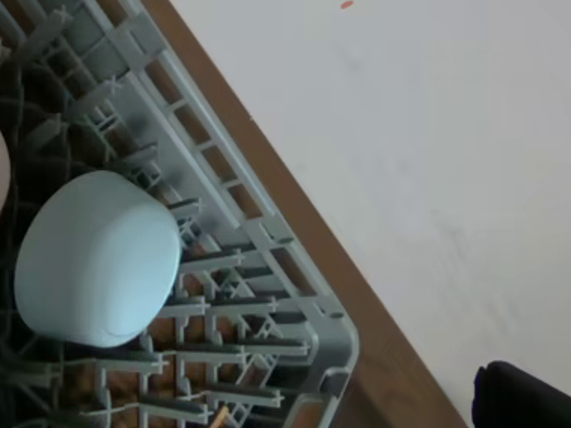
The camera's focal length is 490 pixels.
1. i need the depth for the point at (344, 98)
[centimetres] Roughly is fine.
51 centimetres
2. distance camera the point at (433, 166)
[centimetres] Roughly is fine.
53 centimetres
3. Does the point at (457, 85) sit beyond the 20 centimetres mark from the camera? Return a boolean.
true
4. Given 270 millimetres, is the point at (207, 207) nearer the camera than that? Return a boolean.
false
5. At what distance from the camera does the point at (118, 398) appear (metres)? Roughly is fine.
0.38 metres
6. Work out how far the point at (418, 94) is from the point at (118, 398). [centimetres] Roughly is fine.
38 centimetres
